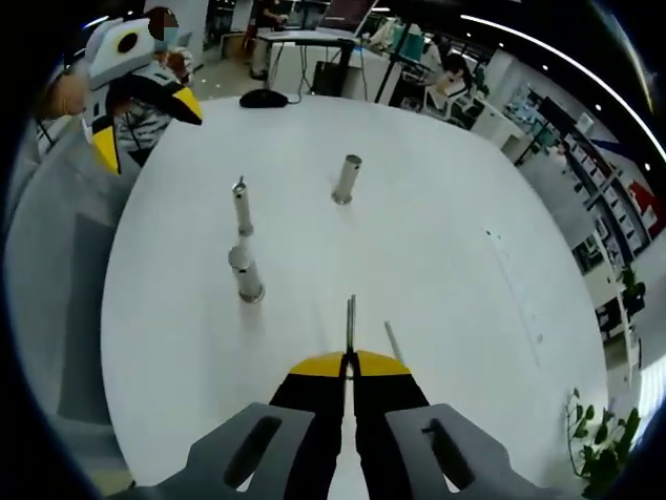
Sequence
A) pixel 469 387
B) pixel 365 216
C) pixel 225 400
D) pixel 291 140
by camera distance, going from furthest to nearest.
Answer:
pixel 291 140 → pixel 365 216 → pixel 469 387 → pixel 225 400

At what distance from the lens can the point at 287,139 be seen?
0.34 meters

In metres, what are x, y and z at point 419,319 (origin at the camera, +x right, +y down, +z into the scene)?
(0.093, 0.075, 0.218)

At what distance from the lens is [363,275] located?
0.23 m

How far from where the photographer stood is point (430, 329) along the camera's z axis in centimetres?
21.5

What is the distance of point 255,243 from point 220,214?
0.06 metres

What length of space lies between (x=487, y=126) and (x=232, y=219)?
3523mm

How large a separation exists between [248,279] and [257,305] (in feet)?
0.15

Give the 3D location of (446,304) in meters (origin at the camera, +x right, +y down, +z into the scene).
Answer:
(0.136, 0.064, 0.236)

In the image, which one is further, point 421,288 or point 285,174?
point 285,174

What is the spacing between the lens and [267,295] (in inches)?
7.92

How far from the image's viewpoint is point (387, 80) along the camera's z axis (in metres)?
1.45

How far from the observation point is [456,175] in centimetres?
41.3

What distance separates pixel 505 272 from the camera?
291mm

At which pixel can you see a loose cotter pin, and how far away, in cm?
(393,340), 19.9 cm

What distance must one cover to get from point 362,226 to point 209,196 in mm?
200

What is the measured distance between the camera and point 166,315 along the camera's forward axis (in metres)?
0.16

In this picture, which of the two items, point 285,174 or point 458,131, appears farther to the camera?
point 458,131
